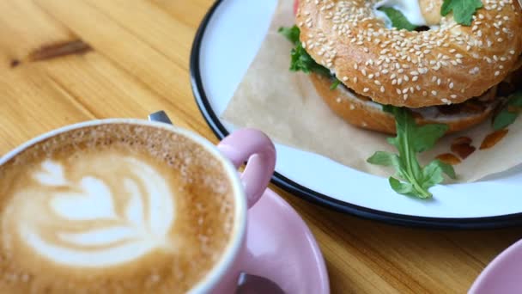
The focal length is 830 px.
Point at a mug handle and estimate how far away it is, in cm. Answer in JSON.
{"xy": [254, 158], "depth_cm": 32.0}
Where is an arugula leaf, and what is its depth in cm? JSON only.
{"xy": [409, 157], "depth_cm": 40.2}
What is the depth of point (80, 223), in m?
0.290
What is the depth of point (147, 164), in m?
0.304
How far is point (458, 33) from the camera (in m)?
0.411
